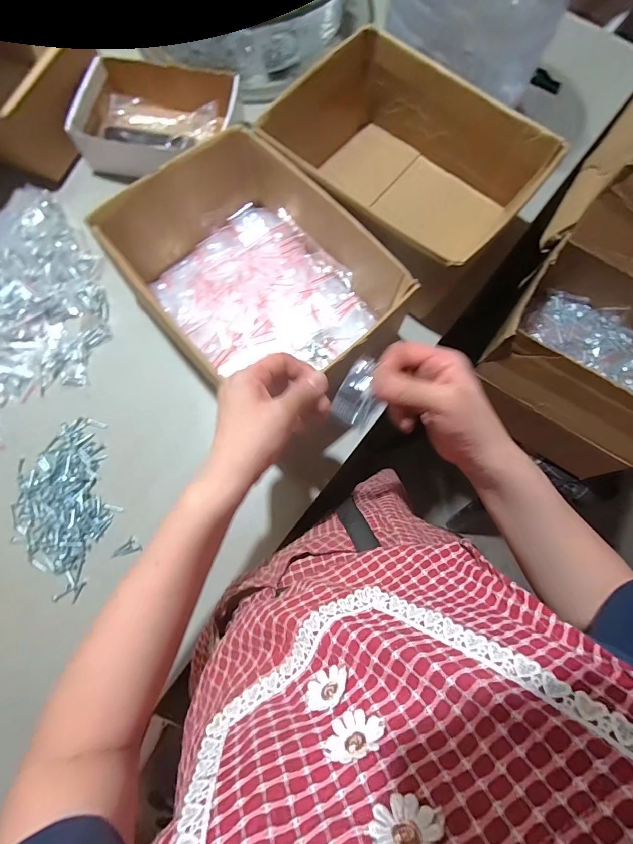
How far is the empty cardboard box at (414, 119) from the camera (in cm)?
53.3
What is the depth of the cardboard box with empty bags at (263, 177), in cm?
48.7
